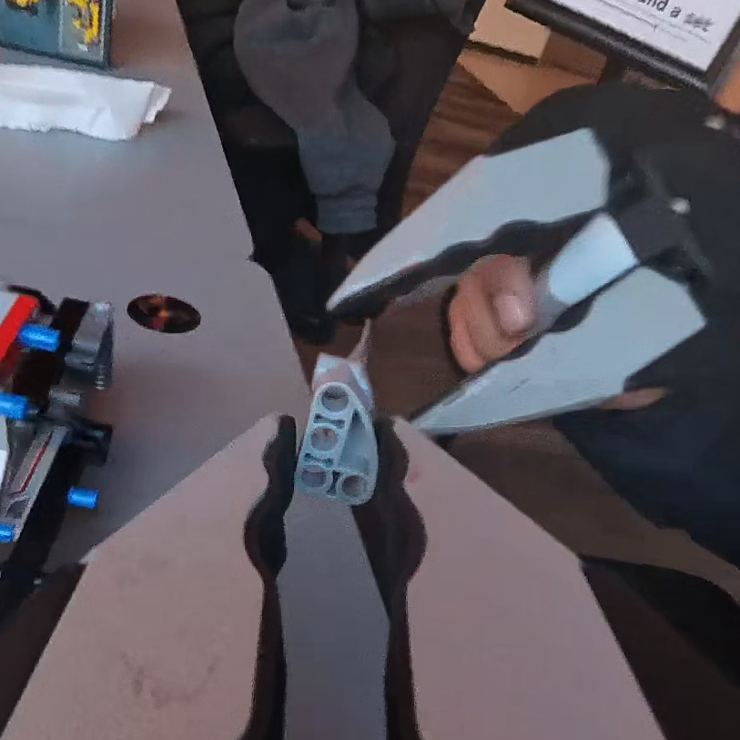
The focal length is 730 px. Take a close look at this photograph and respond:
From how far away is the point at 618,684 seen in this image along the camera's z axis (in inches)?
2.94

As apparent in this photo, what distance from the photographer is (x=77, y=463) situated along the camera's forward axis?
0.227 m

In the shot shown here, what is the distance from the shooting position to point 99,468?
0.871ft

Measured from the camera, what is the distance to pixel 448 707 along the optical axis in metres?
0.071

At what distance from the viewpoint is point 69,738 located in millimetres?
66

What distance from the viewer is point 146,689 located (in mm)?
72

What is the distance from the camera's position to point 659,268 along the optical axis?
0.790 ft
